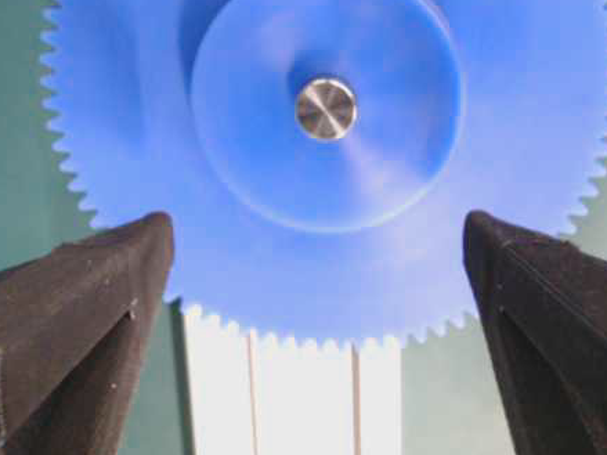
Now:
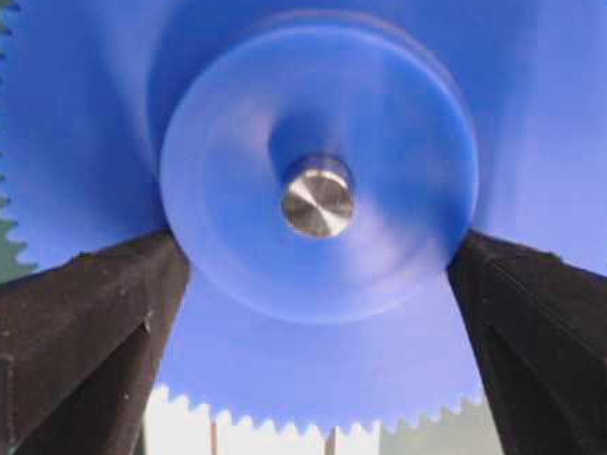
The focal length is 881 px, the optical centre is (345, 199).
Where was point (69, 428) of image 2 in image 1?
on the gripper
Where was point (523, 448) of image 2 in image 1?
on the gripper
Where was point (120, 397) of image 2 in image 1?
on the gripper
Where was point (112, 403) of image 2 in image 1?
on the gripper
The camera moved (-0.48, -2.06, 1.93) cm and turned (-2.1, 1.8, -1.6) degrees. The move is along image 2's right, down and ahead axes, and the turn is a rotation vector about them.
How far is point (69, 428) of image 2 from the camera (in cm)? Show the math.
Match in image 1: it moves with the camera, so can't triangulate
Depth: about 12.8 cm
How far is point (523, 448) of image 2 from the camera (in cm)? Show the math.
Match in image 1: it moves with the camera, so can't triangulate
Depth: about 13.3 cm
